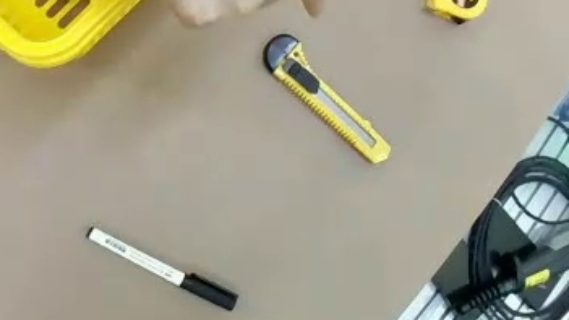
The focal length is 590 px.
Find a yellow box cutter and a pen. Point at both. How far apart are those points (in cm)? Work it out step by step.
Yellow box cutter: at (284, 52), depth ≈ 53.1 cm
Pen: at (193, 283), depth ≈ 50.5 cm
Difference in the image plane ≈ 22.5 cm
Depth difference = 53.1 - 50.5 = 2.6 cm
Total distance = sqrt(difference in the image plane^2 + depth difference^2) = sqrt(22.5^2 + 2.6^2) = 22.6 cm
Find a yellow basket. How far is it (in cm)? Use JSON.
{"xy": [31, 15], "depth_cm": 48.7}
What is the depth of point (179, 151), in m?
0.526
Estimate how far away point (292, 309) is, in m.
0.529
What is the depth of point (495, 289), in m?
0.693
